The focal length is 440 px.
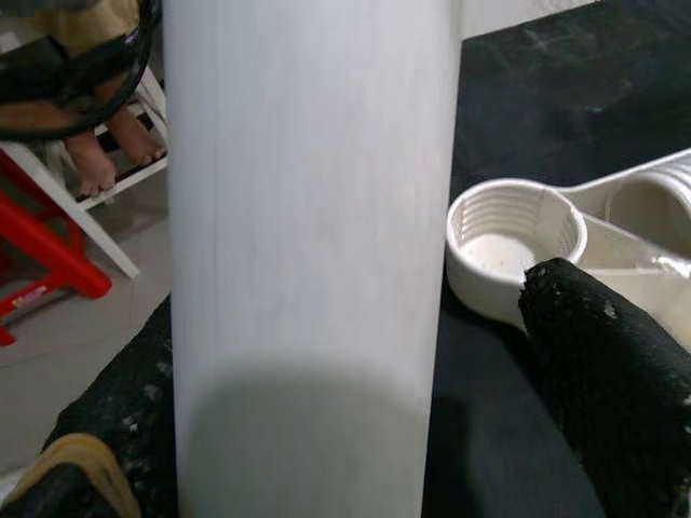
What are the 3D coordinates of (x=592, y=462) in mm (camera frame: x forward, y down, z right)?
(71, 34, 39)

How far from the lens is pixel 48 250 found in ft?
3.835

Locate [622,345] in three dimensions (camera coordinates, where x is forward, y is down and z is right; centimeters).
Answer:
(6.7, 1.4, 4.2)

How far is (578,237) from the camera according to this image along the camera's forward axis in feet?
0.584

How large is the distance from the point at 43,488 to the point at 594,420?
0.078 metres

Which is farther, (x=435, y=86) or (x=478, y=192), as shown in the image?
(x=478, y=192)

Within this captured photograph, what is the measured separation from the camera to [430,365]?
2.57 inches

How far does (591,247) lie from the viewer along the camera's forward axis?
18.8 centimetres

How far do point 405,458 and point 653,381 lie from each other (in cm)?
3.6

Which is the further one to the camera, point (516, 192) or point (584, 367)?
point (516, 192)

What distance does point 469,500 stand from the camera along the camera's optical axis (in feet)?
0.460

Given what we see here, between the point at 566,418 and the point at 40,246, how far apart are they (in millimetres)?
1378

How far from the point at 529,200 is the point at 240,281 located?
18.4 cm

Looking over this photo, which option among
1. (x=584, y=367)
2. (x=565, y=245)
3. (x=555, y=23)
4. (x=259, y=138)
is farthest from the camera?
(x=555, y=23)

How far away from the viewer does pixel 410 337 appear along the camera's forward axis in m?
0.060

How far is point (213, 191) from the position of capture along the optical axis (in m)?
0.055

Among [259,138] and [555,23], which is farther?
[555,23]

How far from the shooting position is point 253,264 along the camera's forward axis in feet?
0.178

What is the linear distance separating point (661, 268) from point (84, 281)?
1.431 meters

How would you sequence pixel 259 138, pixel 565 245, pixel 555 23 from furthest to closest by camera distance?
pixel 555 23 → pixel 565 245 → pixel 259 138

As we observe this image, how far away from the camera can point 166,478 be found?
0.061m

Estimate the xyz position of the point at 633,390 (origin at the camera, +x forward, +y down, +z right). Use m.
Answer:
(0.063, 0.020, 0.041)
